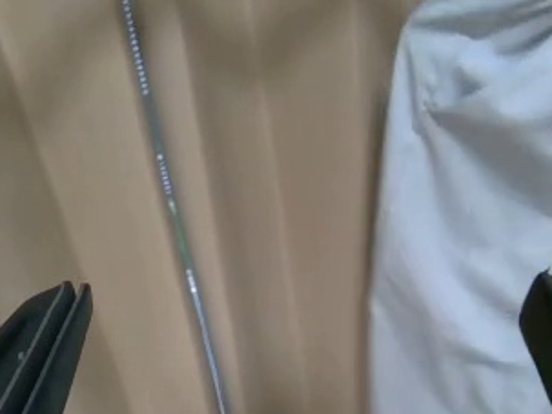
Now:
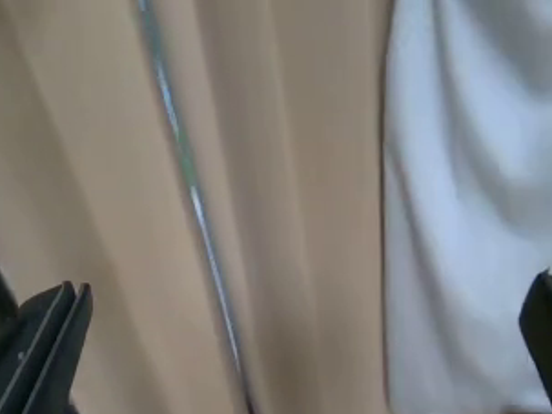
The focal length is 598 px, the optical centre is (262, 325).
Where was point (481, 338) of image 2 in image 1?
out of view
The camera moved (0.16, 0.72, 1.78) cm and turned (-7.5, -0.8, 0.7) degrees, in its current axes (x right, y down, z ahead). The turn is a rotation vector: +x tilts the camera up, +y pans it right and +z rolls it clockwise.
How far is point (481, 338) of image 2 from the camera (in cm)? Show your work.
Same point in image 1: out of view, so can't triangulate
Depth ≈ 52.8 cm
